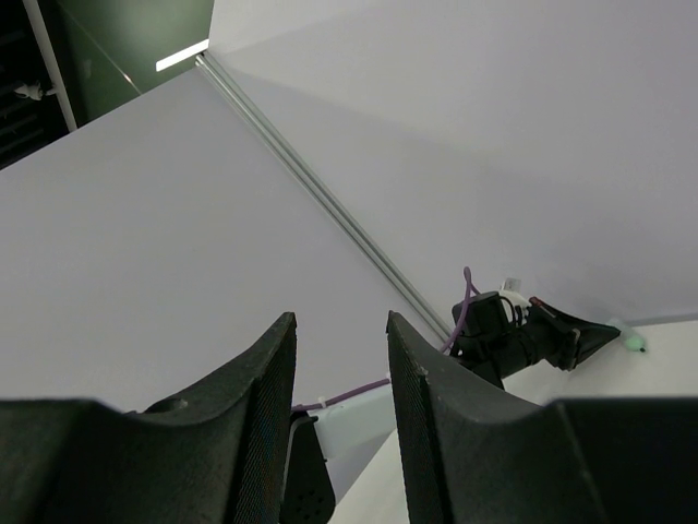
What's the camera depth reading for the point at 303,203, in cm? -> 102.9
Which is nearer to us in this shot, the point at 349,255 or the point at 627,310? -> point at 627,310
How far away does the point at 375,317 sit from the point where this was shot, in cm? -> 103.9
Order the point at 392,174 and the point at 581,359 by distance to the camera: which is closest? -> point at 581,359
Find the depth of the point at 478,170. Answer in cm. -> 70.0
